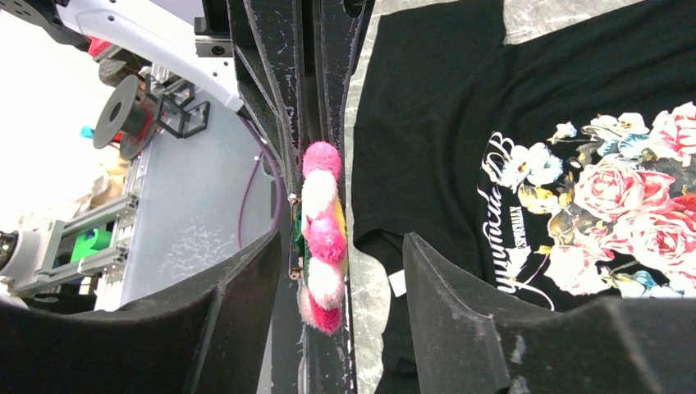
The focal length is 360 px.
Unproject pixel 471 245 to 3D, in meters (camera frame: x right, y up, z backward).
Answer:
(0.124, -0.053, -0.376)

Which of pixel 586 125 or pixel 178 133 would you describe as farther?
pixel 178 133

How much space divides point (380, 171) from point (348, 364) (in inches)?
9.49

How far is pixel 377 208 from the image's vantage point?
1.499 feet

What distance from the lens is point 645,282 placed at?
30.2 centimetres

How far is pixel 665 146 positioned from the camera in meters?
0.33

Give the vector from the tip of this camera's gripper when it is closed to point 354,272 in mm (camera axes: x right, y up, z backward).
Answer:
(5, -79, -301)

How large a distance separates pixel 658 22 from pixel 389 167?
1.068ft

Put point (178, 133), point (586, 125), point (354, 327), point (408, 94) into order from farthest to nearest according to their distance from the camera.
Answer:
point (178, 133)
point (408, 94)
point (354, 327)
point (586, 125)

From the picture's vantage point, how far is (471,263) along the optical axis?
36.9 cm

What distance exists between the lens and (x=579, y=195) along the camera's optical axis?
352 millimetres

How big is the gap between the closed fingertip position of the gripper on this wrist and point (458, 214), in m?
0.27

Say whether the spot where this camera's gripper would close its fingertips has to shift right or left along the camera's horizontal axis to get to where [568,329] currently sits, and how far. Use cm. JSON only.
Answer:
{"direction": "right", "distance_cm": 3.0}

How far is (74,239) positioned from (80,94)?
2.154 ft

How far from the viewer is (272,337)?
469 mm

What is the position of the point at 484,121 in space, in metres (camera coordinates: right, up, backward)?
(0.156, 0.089, -0.426)

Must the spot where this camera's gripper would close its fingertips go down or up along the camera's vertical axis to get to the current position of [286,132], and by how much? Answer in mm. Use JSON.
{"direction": "up", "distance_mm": 41}

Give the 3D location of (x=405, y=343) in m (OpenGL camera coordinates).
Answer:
(0.052, -0.151, -0.363)

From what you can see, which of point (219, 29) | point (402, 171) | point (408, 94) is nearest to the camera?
point (219, 29)

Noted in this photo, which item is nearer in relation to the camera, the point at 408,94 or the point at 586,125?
the point at 586,125

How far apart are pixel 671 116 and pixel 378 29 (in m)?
0.41

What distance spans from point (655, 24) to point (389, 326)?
16.94 inches

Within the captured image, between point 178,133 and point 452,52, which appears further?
point 178,133

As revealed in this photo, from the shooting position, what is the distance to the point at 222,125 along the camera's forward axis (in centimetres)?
71.0

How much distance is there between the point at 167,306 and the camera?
72mm

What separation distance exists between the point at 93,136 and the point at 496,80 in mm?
942

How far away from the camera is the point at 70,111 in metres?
1.21
